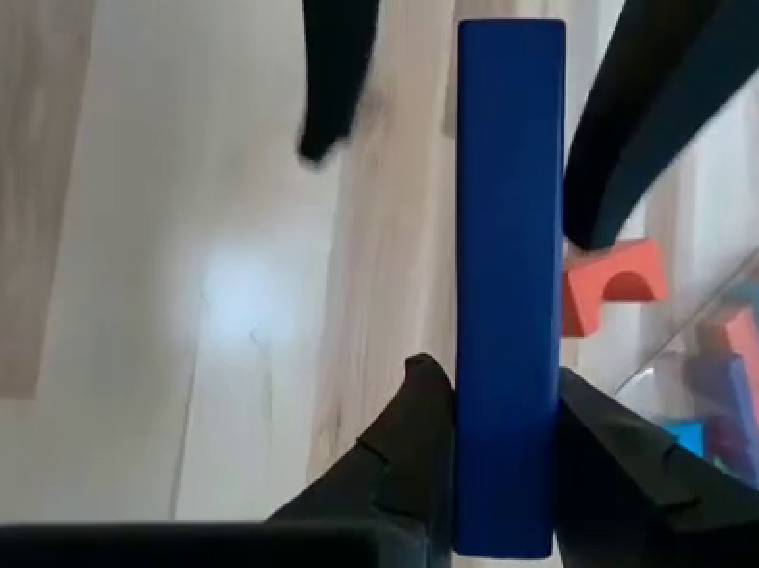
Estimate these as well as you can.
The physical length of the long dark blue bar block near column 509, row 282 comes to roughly 3.0 inches.
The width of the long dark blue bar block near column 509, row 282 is 0.6 inches.
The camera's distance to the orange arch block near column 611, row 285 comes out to 11.5 inches.
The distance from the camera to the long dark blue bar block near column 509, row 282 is 3.4 inches.
